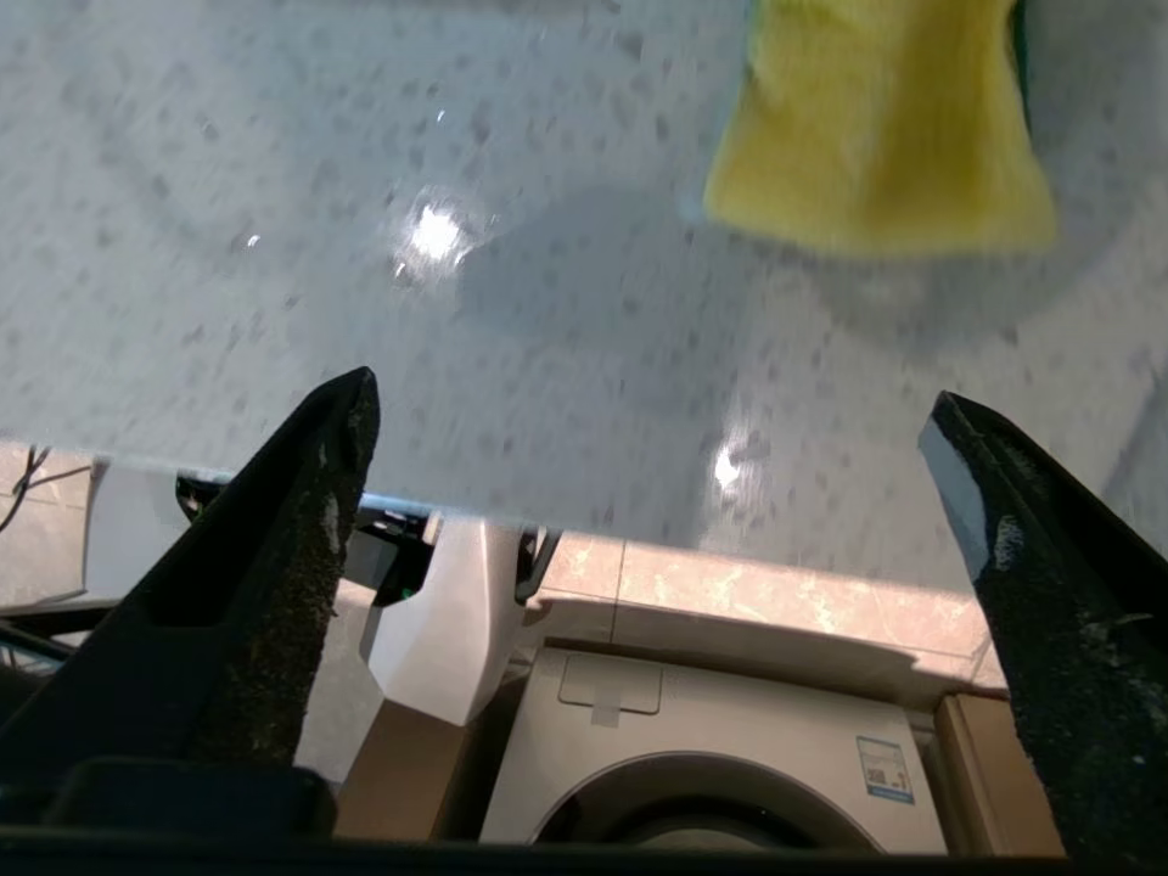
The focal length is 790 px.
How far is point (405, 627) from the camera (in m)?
1.089
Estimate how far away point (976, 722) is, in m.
1.244
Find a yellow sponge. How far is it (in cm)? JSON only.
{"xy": [879, 133], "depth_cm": 11.3}
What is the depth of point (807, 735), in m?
1.219
